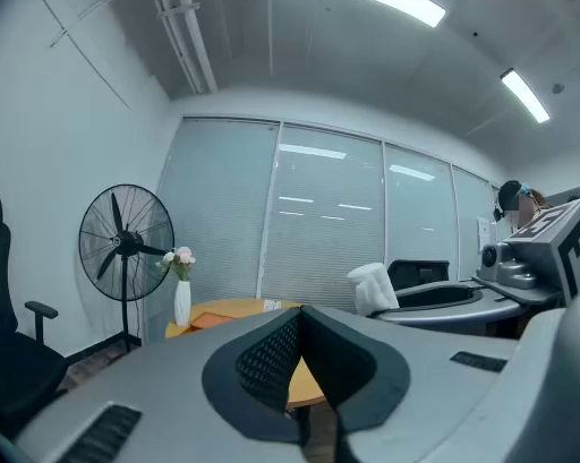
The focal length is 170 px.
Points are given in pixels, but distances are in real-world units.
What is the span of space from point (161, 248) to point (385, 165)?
218.2 centimetres

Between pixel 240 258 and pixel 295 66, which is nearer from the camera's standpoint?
pixel 240 258

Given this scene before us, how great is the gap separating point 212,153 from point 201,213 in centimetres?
61.2

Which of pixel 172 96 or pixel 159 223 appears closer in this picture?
pixel 159 223

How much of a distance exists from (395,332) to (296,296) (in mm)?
1465

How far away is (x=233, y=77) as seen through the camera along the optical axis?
1.640 metres

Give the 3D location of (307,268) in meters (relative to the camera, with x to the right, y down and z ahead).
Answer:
(0.149, 0.325, 1.461)

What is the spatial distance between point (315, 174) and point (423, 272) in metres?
1.209

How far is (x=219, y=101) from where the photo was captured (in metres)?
1.598

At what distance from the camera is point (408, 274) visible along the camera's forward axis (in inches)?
30.37

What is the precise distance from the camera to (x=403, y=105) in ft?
5.696

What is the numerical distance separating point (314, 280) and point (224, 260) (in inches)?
31.00

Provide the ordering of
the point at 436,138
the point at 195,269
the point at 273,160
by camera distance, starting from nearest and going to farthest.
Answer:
the point at 195,269 < the point at 273,160 < the point at 436,138

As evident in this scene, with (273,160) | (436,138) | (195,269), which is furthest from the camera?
(436,138)

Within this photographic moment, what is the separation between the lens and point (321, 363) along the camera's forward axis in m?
0.085

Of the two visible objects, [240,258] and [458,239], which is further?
[458,239]

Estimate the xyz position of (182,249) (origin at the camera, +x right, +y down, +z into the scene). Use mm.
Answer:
(-501, 89, 743)

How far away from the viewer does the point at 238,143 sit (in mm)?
1562

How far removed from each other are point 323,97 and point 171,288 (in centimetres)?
258.3

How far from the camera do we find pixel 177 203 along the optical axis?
58.18 inches

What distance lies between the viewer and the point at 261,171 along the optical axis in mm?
1537

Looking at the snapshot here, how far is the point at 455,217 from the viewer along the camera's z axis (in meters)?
1.618

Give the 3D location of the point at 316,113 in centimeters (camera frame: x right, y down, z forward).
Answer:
(27.8, -131.2, 163.8)
